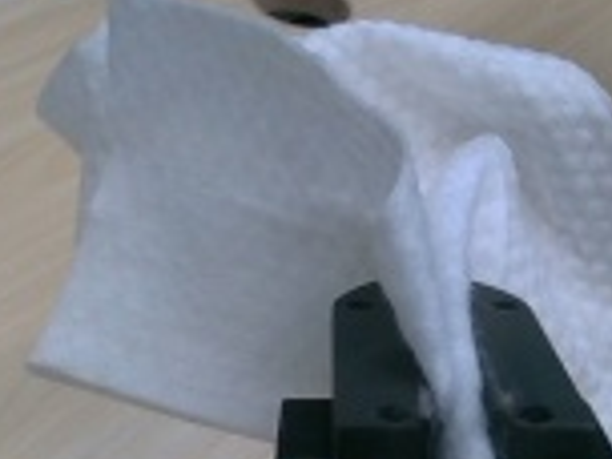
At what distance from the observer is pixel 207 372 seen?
151 mm

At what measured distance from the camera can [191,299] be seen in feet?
0.490

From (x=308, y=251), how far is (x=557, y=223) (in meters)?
0.041

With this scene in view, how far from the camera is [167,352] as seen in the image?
0.152 m

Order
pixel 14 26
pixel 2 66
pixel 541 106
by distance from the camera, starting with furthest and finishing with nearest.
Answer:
pixel 14 26 > pixel 2 66 > pixel 541 106

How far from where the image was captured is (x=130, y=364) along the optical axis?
0.153 meters

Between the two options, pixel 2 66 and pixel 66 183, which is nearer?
pixel 66 183

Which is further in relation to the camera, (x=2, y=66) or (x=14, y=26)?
(x=14, y=26)

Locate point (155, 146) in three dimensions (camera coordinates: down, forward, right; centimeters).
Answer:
(-1.3, 14.1, -2.4)

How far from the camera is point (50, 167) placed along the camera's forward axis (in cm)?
31.9

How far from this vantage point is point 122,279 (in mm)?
152

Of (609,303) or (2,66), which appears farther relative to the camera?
(2,66)

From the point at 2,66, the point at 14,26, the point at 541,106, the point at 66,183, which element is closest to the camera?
the point at 541,106

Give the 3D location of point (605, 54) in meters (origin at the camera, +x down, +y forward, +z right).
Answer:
(-0.090, 0.450, 0.154)

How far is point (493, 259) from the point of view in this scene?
0.423ft

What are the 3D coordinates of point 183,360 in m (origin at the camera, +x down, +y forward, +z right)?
(0.023, 0.152, -0.021)

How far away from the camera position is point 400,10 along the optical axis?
0.452 meters

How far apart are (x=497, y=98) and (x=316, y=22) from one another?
300 mm

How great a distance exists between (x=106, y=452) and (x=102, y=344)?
9.3 cm

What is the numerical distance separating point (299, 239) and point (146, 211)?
2.8cm

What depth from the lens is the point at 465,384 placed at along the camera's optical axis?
0.291 ft

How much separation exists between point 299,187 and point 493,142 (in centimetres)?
3.3

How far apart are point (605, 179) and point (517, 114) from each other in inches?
0.68
